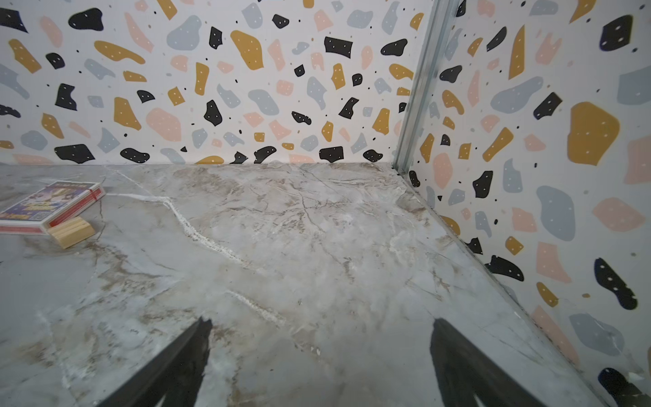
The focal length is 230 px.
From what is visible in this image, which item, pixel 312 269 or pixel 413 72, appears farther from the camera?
pixel 413 72

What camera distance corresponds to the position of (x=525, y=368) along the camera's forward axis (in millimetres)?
197

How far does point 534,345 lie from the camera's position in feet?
0.700

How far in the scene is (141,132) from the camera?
17.12 inches

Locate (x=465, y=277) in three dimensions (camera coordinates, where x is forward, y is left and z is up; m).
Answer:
(0.271, -0.172, -0.085)

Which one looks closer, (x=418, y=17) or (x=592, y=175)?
(x=592, y=175)

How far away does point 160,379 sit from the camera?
0.066 meters

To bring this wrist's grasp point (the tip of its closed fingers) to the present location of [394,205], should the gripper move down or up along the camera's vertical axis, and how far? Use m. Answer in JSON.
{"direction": "up", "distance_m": 0.043}

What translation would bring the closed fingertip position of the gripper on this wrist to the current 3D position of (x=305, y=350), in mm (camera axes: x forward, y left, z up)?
(101, 12, -69)

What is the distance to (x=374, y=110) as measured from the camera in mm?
486

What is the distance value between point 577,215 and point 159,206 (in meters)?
0.520

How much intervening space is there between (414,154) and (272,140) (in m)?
0.320

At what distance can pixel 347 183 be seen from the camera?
0.424 meters

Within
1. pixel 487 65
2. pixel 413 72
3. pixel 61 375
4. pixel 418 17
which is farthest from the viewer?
pixel 413 72

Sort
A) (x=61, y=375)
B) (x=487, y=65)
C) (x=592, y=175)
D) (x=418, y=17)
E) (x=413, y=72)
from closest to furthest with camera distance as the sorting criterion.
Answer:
(x=61, y=375) → (x=592, y=175) → (x=487, y=65) → (x=418, y=17) → (x=413, y=72)

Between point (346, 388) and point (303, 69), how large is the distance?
17.49 inches

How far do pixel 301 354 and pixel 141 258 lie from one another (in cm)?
20.5

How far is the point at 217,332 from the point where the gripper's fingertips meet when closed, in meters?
0.151

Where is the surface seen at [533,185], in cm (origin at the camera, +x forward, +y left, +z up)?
(28.9, -27.0, 1.9)

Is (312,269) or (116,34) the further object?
(116,34)

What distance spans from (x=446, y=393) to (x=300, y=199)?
0.307 m

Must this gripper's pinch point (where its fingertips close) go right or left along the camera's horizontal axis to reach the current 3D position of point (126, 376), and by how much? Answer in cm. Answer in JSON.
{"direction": "left", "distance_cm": 14.5}

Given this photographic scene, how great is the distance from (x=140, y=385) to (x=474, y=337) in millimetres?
258

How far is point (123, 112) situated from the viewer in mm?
414

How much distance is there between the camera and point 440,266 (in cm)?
28.2

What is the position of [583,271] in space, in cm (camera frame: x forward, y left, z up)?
(24.3, -28.0, -7.1)

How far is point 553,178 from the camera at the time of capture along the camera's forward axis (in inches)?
10.56
